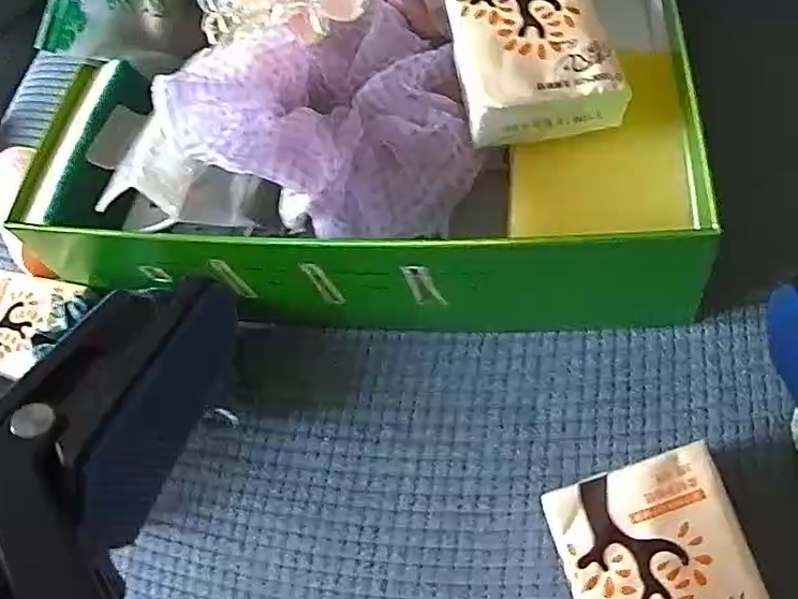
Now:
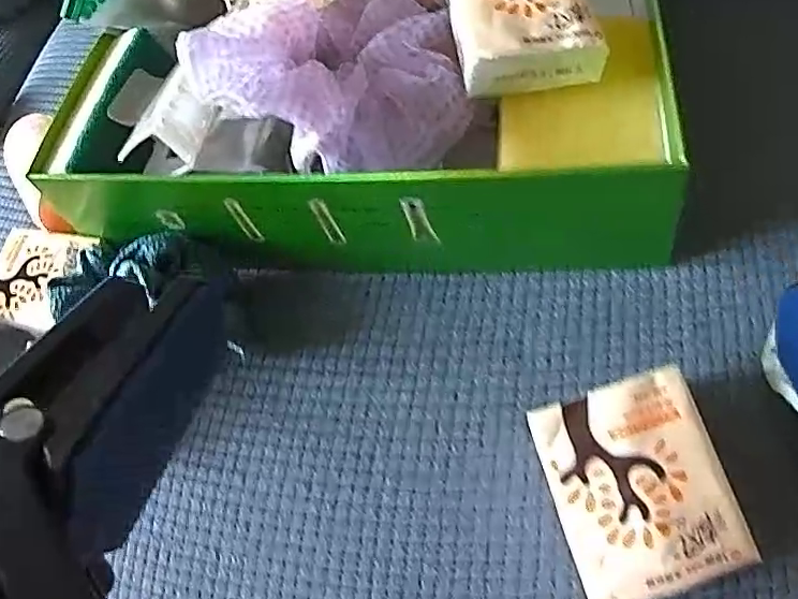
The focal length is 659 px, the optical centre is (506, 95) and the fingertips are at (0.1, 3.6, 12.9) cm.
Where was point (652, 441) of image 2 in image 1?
[675, 524]
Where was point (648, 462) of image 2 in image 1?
[671, 546]
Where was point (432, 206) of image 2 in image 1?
[437, 271]
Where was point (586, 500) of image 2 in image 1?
[604, 586]
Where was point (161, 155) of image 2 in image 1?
[142, 206]
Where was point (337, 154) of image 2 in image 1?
[331, 213]
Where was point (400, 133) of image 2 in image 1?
[399, 186]
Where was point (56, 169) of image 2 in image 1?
[34, 217]
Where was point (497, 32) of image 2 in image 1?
[507, 77]
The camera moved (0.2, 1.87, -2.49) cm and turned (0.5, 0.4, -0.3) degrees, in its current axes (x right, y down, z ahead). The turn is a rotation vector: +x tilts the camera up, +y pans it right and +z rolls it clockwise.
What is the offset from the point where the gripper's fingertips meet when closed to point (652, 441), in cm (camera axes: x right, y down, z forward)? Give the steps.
Same point in image 1: (675, 524)
Lens distortion: too large to triangulate
Depth by eye ≈ 18.2 cm
Right of the camera ≈ 4.6 cm
Down from the camera ≈ 10.8 cm
Offset = (right, down, depth) − fingertips = (4.6, 10.8, 18.2) − (0.1, 3.6, 12.9) = (4.5, 7.2, 5.3) cm
Between the fingers? no
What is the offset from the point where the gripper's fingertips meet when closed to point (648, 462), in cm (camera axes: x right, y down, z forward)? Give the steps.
Same point in image 1: (671, 546)
Lens distortion: too large to triangulate
Depth by eye ≈ 17.7 cm
Right of the camera ≈ 4.4 cm
Down from the camera ≈ 11.3 cm
Offset = (right, down, depth) − fingertips = (4.4, 11.3, 17.7) − (0.1, 3.6, 12.9) = (4.3, 7.7, 4.8) cm
Between the fingers? no
